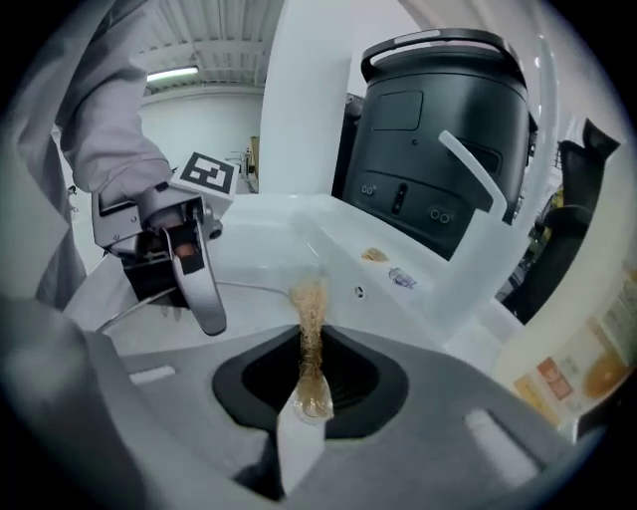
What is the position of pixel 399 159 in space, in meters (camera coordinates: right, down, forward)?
(0.229, -0.244, 0.345)

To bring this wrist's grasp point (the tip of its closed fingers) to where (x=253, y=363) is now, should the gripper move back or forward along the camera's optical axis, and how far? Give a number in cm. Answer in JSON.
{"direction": "back", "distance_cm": 5.2}

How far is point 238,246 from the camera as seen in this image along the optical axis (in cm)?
28.8

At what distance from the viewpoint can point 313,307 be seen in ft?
0.327

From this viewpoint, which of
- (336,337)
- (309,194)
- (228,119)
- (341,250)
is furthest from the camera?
(228,119)

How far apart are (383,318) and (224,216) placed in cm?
37.8

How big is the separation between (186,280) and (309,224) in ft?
0.888

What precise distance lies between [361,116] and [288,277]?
1.953 ft

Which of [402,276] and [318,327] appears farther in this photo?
[402,276]

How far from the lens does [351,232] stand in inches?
11.13

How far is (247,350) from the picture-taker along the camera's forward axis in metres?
0.063

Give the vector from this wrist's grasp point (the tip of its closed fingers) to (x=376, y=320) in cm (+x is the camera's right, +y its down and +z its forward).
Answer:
(8.2, 3.5, 6.2)

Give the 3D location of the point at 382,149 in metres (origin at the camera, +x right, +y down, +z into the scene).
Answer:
(0.200, -0.297, 0.380)

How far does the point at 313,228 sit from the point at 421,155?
1.086 ft

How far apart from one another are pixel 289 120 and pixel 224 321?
0.516 meters

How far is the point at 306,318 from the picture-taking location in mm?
97

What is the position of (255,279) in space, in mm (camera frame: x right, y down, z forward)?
(-113, 56, 267)

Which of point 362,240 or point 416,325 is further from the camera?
point 362,240

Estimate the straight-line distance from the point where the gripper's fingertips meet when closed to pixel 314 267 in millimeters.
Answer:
178

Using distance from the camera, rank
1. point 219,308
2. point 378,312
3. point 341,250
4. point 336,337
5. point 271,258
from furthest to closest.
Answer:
point 271,258 > point 341,250 > point 378,312 > point 219,308 > point 336,337

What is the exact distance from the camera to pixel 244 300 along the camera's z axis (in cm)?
25.5

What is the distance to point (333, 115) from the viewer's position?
38.3 cm

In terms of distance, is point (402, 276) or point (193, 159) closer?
point (193, 159)

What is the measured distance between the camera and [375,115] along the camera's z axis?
14.33 inches

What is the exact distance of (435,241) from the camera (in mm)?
314

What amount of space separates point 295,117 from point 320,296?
1.628 ft

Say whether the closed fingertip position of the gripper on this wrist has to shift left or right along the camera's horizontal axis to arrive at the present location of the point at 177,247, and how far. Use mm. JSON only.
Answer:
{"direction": "left", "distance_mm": 115}
